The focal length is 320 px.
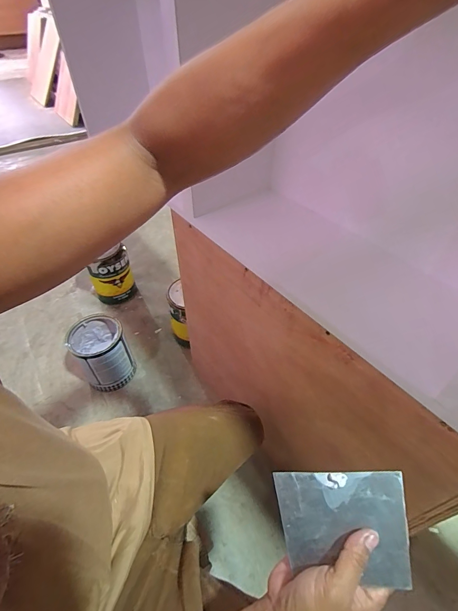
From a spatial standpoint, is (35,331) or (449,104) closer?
(449,104)

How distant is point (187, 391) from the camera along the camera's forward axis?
104.8 cm

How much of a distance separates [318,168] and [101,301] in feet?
3.444

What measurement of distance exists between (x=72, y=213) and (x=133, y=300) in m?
1.148

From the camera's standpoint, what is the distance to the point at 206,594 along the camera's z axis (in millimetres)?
395

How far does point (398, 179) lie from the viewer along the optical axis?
498 mm

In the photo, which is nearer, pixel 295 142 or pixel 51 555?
pixel 51 555

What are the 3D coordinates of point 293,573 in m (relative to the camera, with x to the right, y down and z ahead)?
(0.060, 0.250, 0.300)

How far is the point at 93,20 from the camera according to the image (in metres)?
0.890

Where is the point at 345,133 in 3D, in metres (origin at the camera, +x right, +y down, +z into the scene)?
(0.194, -0.287, 0.537)

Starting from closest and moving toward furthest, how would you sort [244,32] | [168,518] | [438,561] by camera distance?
[244,32] → [168,518] → [438,561]

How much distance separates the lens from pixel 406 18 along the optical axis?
162 millimetres

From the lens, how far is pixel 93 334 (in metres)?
1.070

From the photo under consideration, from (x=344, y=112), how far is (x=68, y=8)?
0.846 metres

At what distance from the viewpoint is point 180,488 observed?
530mm

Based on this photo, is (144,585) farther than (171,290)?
No

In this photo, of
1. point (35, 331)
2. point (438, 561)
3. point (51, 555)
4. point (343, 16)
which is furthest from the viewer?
point (35, 331)

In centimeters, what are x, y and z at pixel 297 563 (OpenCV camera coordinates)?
(6.6, 24.6, 30.6)

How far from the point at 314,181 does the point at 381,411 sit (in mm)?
415

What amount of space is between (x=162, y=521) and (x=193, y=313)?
51.0 centimetres

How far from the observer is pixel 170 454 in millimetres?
557

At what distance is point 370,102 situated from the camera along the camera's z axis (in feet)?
1.595

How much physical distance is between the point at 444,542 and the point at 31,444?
983 millimetres
